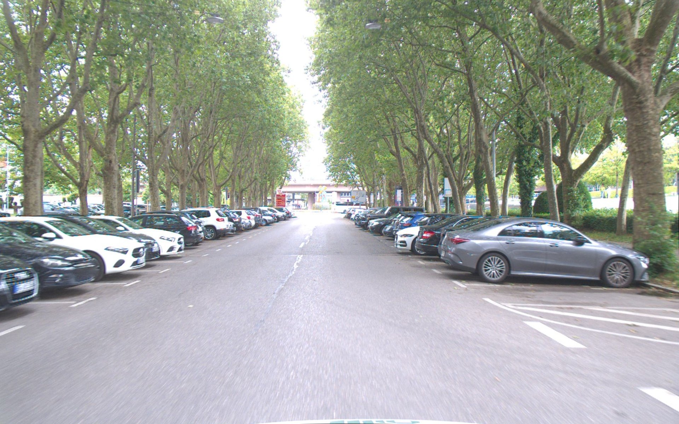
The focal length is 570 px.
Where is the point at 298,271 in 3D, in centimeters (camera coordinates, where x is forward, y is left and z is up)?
(1421, 115, -148)

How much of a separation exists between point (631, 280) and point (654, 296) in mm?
1642

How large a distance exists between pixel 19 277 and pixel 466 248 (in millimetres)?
8663

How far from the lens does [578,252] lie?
12640mm

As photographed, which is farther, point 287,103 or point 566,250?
point 287,103

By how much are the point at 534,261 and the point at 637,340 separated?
219 inches

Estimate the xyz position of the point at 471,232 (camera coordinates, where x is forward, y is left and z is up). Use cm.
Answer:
(1298, -288, -51)

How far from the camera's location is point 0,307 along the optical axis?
797cm

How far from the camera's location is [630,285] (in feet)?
42.4

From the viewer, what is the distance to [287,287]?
11.2 meters

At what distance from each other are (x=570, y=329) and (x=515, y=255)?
16.8 feet

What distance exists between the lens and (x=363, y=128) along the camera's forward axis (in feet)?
141

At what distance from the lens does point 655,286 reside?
41.0 feet

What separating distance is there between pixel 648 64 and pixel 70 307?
13828 millimetres

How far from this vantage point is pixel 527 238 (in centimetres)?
1268

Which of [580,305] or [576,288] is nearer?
[580,305]

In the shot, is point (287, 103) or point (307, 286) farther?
point (287, 103)

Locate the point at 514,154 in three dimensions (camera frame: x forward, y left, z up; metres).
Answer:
(48.09, -14.22, 4.37)

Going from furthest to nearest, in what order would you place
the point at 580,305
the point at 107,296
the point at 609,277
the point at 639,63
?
the point at 639,63 > the point at 609,277 > the point at 107,296 > the point at 580,305

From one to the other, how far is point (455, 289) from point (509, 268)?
206 centimetres

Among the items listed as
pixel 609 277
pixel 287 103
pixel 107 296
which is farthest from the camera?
pixel 287 103

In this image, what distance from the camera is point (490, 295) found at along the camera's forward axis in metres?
10.5

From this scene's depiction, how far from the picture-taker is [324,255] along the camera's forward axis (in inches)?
750
